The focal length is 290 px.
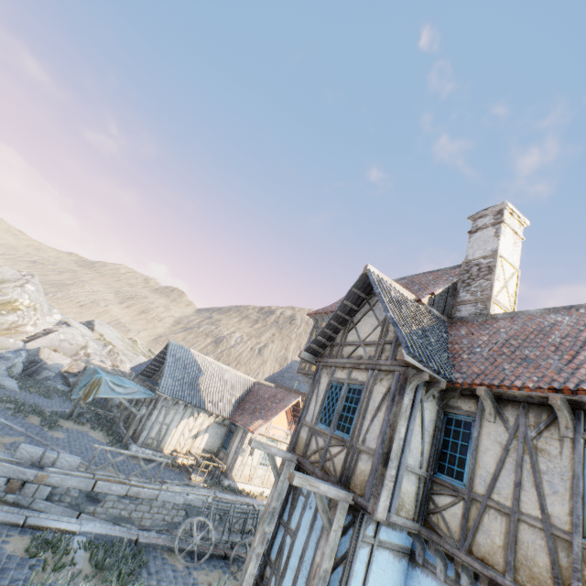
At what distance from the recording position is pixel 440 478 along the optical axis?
6074mm

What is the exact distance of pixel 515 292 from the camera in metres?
10.1

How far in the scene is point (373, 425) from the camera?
22.2ft

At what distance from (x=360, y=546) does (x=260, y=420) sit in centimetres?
1317

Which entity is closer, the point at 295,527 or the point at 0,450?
the point at 295,527

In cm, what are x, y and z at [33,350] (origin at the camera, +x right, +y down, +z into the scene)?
(-2151, 474, 2428)

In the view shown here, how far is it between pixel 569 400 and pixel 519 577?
2.79 metres

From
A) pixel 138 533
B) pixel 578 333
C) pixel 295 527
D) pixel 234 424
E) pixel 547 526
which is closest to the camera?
pixel 547 526

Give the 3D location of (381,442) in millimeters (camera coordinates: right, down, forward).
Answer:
(1892, 3205, 6273)

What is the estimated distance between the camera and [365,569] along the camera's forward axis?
19.4 feet

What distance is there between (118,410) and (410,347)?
24311mm

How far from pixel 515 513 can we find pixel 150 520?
14279 millimetres

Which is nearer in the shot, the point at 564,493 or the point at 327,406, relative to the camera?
the point at 564,493

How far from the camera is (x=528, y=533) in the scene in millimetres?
4582

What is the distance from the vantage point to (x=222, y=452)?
19.0 m

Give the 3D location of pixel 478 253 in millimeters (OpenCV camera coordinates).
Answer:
(6827, -1467, 10789)

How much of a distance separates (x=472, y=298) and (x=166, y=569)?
12.5m

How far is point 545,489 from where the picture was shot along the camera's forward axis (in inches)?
184

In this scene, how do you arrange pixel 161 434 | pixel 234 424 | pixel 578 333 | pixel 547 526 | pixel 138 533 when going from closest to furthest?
1. pixel 547 526
2. pixel 578 333
3. pixel 138 533
4. pixel 161 434
5. pixel 234 424

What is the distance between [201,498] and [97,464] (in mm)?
5027

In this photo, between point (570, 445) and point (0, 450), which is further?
point (0, 450)

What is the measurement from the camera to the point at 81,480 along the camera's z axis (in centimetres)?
1132

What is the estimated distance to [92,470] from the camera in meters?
11.7
